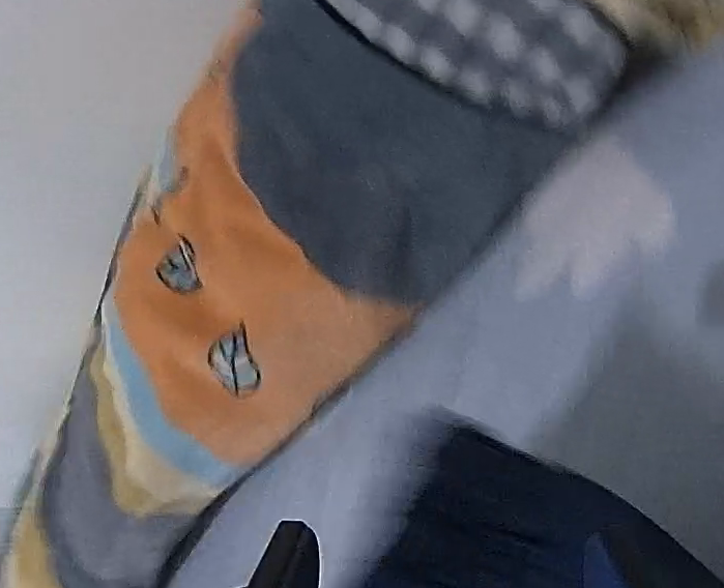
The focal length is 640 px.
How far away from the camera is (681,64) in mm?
246

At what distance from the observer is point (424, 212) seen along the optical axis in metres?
0.295

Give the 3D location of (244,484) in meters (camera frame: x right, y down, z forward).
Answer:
(-0.091, 0.143, 0.467)

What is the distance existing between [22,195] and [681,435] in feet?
2.828

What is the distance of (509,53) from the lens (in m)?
0.239

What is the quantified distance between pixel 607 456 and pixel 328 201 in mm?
175

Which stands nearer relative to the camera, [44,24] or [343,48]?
[343,48]

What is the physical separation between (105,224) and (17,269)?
162mm

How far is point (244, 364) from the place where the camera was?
36.4 cm

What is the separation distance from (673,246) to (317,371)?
20.6 centimetres

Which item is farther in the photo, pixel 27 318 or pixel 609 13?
pixel 27 318

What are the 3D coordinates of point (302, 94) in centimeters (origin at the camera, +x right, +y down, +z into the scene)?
(-3.0, -9.8, 30.5)

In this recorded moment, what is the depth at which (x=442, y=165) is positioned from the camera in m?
0.280

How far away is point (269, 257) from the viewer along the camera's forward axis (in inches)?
13.20

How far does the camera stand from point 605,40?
228 mm

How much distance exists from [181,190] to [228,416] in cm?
14.5

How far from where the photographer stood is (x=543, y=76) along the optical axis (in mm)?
244

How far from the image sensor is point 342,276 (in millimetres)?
321

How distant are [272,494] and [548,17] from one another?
1.126 ft

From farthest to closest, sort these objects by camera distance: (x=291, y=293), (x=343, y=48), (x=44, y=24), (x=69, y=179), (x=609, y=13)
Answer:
(x=69, y=179) > (x=44, y=24) > (x=291, y=293) > (x=343, y=48) > (x=609, y=13)

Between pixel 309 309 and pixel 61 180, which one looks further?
pixel 61 180

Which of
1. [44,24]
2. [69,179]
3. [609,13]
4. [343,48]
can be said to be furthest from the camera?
[69,179]

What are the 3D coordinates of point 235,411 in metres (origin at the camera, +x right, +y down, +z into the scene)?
(-0.078, 0.070, 0.383)
